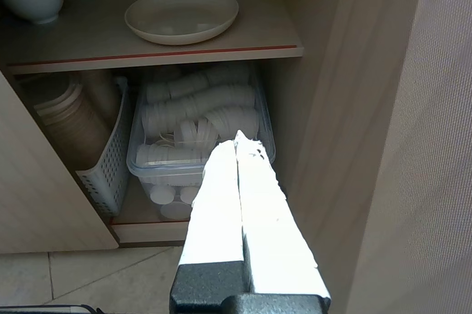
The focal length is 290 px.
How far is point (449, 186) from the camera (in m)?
0.208
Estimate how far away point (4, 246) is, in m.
0.726
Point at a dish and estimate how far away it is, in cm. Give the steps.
Position in the image: (181, 20)
Edges: (125, 22), (232, 22)
Span in the image = 232 - 125 = 107 px
True span ~ 18.9 cm
Depth = focal length * true span / span in the image = 290 * 18.9 / 107 = 51.2 cm
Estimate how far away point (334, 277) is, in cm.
42.7
